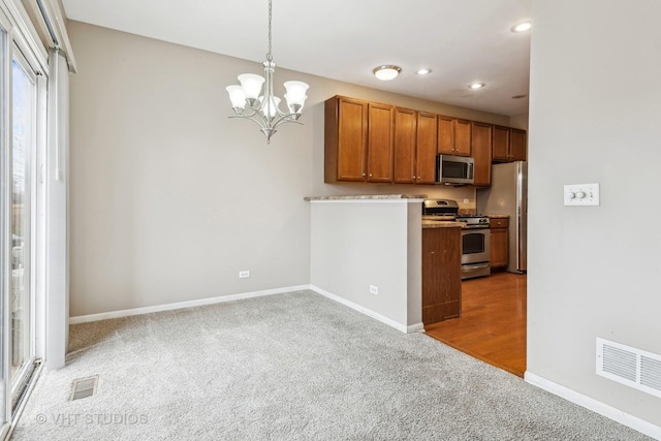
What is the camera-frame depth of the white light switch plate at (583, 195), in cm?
182.8
